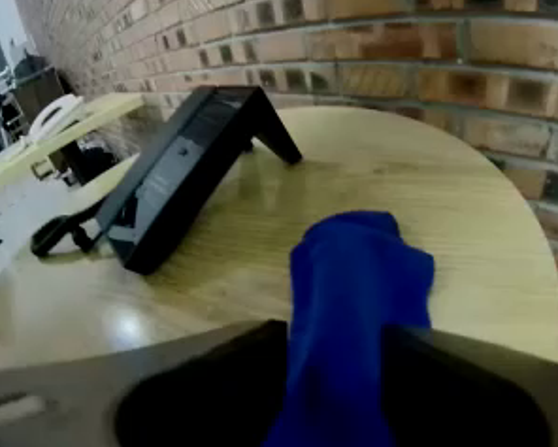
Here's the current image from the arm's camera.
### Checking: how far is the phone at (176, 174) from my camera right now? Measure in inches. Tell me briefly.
Around 9.6 inches.

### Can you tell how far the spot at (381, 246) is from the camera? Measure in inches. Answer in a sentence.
It's about 5.9 inches away.

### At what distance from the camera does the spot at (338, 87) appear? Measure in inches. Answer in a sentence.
It's about 16.7 inches away.

